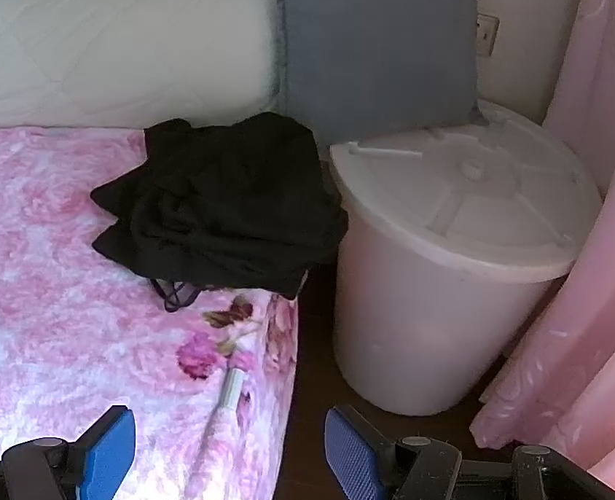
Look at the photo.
Tell me the distance from the viewpoint to the spot at pixel <39, 168>. In centimeters, please.
=> 85.8 cm
From where this photo was taken, how far away is the spot at pixel <302, 372>, in centimeters?
=> 123.5 cm
Estimate the camera's range to the spot at pixel <530, 202>. In centimeters, please.
=> 87.7 cm
How far away does the spot at pixel <13, 47> sit from the point where this was shot, in centimeters?
=> 85.8 cm
The spot at pixel <564, 65> is less than 130 cm from camera, true? Answer yes or no.
=> Yes
distance camera the spot at pixel <597, 14>
In centimeters, please.
=> 81.9 cm
I'd like the distance from the camera to the spot at pixel <222, 375>. In centimeters, please.
=> 61.6 cm
